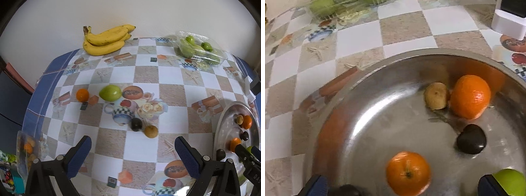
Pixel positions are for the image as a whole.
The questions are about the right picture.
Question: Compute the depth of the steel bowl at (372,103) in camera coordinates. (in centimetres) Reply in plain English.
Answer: 19 centimeters or so.

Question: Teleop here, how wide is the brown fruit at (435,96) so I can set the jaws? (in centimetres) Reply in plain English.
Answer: I'd say 2 centimeters.

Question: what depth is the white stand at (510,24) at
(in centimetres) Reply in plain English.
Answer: 19 centimeters.

